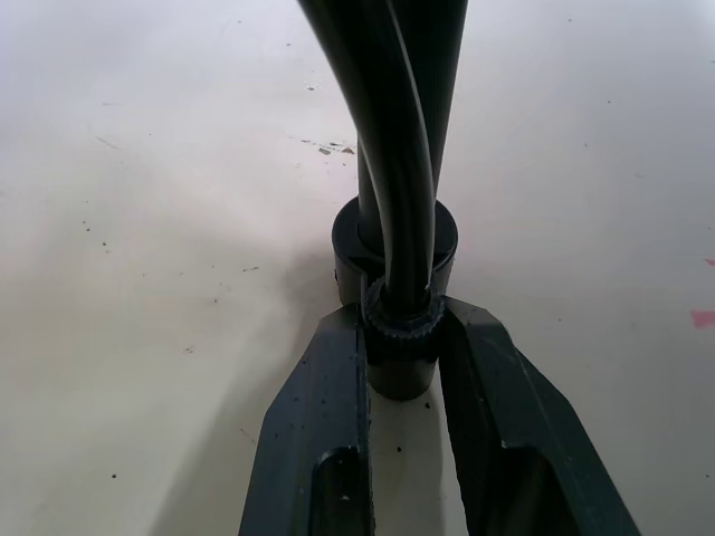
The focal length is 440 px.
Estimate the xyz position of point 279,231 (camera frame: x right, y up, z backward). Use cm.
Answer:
(-2.2, 1.0, -12.3)

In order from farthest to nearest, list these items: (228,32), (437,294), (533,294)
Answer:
(228,32) > (533,294) > (437,294)

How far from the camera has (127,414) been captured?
0.095m

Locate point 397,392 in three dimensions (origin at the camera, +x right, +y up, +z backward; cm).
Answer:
(0.8, -2.7, -9.4)

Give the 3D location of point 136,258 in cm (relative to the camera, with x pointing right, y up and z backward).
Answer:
(-6.0, 0.3, -11.9)

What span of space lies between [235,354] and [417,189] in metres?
0.066

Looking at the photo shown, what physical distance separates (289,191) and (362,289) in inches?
2.16

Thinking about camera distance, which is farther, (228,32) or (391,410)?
(228,32)

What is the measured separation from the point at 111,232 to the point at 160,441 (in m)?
0.063

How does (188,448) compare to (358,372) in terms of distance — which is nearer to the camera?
(358,372)

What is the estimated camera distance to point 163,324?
0.355 ft

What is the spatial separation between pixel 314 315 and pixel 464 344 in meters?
0.044

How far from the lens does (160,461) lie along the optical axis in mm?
90

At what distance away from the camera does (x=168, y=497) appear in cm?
8.6

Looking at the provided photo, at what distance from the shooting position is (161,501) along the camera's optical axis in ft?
0.280

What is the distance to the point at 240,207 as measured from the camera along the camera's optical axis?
0.420 ft

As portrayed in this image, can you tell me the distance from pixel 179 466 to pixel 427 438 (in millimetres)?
52

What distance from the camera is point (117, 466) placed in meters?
0.089

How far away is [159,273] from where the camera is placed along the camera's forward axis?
11.6 centimetres

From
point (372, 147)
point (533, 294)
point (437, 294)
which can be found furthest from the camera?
point (533, 294)

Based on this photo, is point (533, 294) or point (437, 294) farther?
point (533, 294)

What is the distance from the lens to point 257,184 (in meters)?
0.133

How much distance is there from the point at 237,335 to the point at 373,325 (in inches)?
1.63
